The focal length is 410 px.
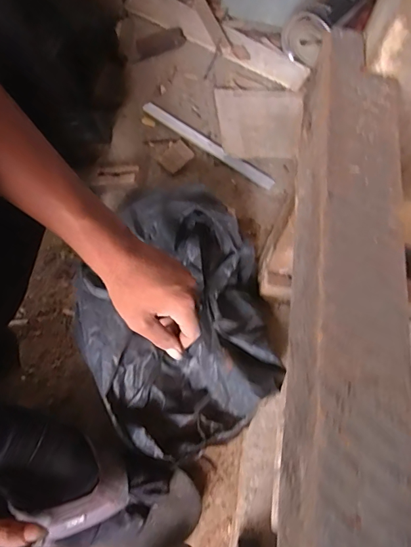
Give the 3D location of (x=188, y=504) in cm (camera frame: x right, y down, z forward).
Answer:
(-1.9, 25.5, 45.7)

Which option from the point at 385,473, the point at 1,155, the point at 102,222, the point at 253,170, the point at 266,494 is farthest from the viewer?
the point at 253,170

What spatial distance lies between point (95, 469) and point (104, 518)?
4.8cm

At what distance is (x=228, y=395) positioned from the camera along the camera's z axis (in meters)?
0.458

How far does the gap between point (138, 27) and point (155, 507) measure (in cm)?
75.4

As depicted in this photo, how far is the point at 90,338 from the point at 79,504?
0.169 metres

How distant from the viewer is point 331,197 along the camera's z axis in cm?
19.1

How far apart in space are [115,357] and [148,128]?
14.95 inches

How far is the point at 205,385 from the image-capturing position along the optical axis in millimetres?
471

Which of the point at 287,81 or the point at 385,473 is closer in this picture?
the point at 385,473

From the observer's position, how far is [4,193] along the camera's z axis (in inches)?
13.84

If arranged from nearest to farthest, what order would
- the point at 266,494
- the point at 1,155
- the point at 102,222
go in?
the point at 1,155
the point at 102,222
the point at 266,494

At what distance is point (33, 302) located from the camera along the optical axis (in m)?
0.579

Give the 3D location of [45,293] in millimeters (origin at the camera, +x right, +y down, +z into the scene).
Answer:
(-226, 28, 587)

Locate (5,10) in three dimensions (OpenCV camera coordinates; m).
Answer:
(-0.284, -0.375, 0.590)

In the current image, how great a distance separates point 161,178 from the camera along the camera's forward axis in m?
0.623

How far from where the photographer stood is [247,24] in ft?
2.546

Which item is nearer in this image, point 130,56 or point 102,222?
point 102,222

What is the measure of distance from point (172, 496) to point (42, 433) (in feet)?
0.521

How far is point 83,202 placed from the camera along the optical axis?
36.7 cm

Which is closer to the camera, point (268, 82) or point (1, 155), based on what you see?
point (1, 155)

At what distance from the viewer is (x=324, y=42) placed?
68.6 centimetres

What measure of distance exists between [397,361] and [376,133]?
113 millimetres
